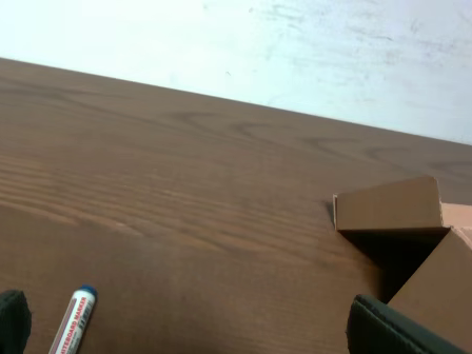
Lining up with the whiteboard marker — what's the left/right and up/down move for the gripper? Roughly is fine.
Needs 7 cm to the left and 10 cm down to point at the whiteboard marker.
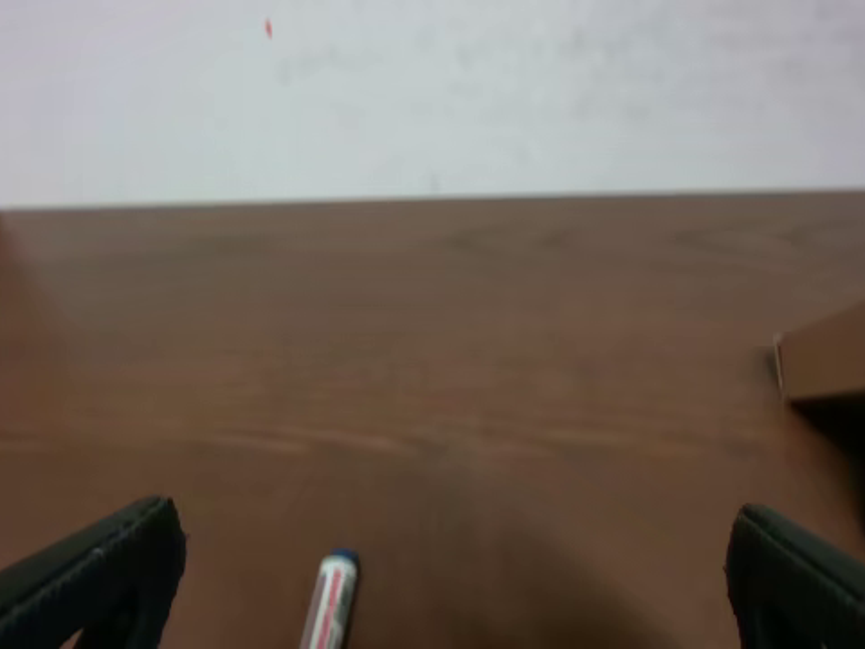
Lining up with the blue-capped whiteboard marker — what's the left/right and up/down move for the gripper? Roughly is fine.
Needs 5 cm to the left and 14 cm down to point at the blue-capped whiteboard marker.
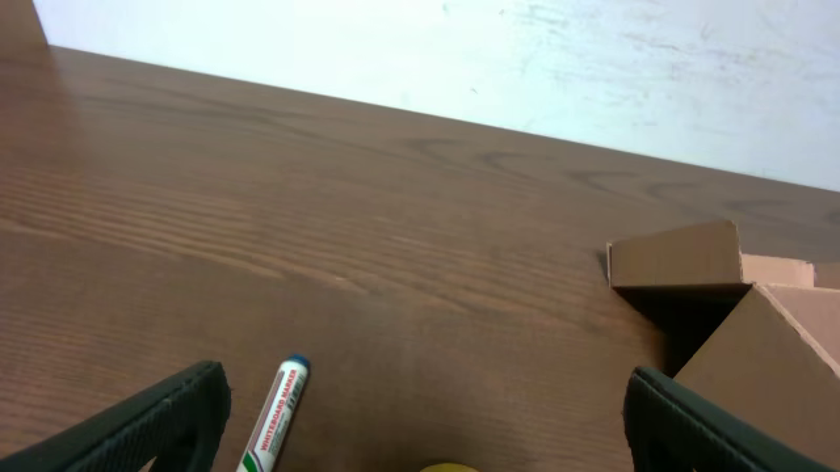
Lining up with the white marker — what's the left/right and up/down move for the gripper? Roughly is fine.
Needs 7 cm to the left and 10 cm down to point at the white marker.
